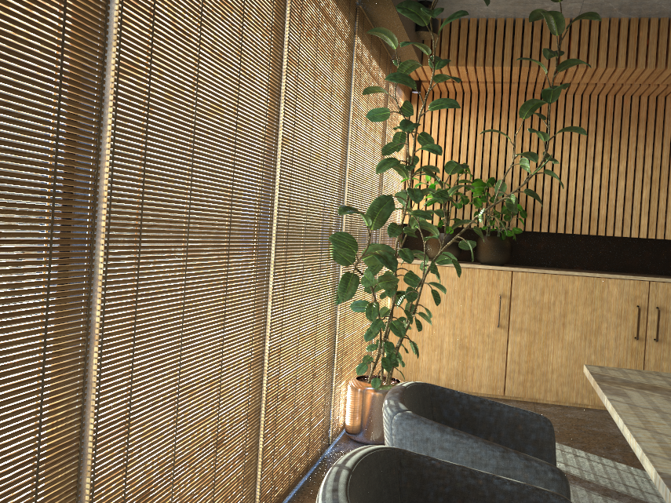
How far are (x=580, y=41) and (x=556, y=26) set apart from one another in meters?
1.66

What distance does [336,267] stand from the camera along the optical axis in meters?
4.62

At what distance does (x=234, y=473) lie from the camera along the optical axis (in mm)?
3026

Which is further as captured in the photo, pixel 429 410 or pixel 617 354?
pixel 617 354

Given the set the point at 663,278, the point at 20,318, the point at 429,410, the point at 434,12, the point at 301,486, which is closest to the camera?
the point at 20,318

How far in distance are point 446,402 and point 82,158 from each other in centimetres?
171

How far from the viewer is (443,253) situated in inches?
208

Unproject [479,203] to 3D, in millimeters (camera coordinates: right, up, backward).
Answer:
(1452, 482, -6959)

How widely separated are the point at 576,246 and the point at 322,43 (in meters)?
4.38

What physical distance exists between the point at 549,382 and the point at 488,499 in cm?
499

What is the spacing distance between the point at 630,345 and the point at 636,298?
1.44ft

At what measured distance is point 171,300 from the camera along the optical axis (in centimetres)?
233

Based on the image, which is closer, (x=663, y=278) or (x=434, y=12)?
(x=434, y=12)

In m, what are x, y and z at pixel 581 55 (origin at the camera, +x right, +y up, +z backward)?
(2.13, 1.70, -5.97)

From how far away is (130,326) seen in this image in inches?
82.1

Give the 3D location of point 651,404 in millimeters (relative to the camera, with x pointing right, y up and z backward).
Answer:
(1202, -581, -2629)

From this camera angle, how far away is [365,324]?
19.0 feet

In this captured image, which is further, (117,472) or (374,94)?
(374,94)

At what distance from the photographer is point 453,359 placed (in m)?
6.79

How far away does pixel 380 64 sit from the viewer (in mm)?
5673

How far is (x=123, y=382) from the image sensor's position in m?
2.07

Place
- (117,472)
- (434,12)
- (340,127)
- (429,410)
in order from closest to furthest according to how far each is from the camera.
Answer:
(117,472) → (429,410) → (434,12) → (340,127)

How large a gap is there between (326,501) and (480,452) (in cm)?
84
